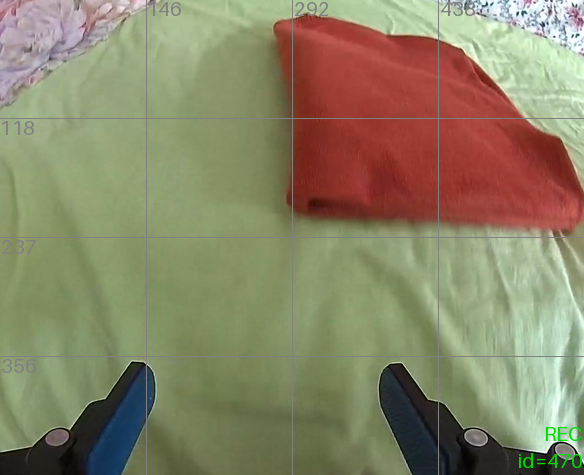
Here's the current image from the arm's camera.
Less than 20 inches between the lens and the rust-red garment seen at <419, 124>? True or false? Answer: true
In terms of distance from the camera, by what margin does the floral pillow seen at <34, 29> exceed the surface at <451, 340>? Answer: roughly 6.8 inches
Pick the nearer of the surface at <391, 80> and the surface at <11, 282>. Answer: the surface at <11, 282>
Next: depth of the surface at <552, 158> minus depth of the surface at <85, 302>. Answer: roughly 2.4 inches
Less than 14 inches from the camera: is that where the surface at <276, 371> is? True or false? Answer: true
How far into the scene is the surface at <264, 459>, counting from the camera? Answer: roughly 5.0 inches
